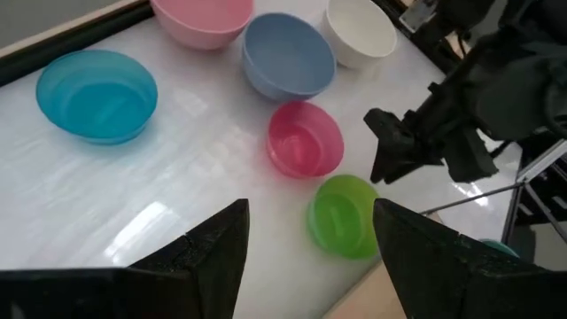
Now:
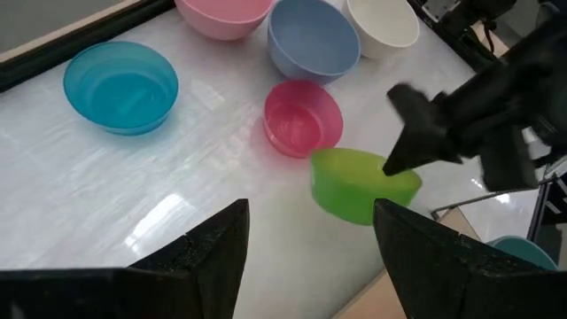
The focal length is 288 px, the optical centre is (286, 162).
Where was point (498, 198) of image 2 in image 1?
[477, 202]
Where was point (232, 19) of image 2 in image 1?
[213, 27]
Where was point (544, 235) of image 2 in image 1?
[517, 236]
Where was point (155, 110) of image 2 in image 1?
[134, 118]
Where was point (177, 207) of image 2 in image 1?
[158, 217]
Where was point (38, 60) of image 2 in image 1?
[9, 68]
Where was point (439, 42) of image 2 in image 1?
[417, 51]
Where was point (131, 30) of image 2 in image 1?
[110, 38]
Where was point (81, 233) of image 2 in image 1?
[56, 246]
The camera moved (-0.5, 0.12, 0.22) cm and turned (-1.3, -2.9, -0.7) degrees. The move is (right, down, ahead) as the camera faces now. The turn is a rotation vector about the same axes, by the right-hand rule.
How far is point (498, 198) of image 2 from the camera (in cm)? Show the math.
Same point in image 1: (477, 202)
Lens distortion: small
With the camera's turn undone = (477, 202) rotated by (1.3, 2.9, 0.7) degrees = (498, 199)
Disparity in y = 199 - 198 = 1 px, too small to triangulate
Estimated depth: about 56.7 cm
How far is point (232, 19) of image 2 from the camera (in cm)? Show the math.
Same point in image 1: (213, 27)
Lens distortion: small
With the camera's turn undone = (213, 27) rotated by (1.3, 2.9, 0.7) degrees = (229, 20)
Disparity in x = 229 - 232 = -3 px, too small to triangulate
Estimated depth: about 45.5 cm
